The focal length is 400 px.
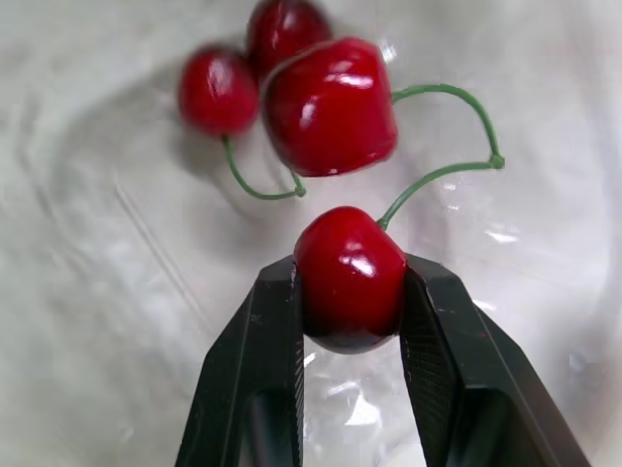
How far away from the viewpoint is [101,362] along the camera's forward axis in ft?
0.48

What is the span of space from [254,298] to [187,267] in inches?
3.21

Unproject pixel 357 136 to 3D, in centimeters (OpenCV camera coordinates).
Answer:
(1.0, -2.0, 8.3)

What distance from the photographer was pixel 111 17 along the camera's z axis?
129 millimetres

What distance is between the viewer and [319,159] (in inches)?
3.28

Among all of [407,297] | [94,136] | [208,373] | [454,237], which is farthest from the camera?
[454,237]

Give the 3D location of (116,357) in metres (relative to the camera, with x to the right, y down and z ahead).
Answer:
(-0.072, 0.046, 0.146)

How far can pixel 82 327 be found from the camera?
142 mm

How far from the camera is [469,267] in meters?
0.18

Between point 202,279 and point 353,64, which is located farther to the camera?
point 202,279

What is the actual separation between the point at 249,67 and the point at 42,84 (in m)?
0.07

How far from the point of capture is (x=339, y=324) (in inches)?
3.32

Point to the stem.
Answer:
(439,173)

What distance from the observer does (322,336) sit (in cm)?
8.8

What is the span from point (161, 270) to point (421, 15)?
14.1 cm

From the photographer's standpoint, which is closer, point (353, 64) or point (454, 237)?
point (353, 64)

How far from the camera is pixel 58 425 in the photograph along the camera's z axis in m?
0.14

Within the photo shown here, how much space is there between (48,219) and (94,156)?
0.03m
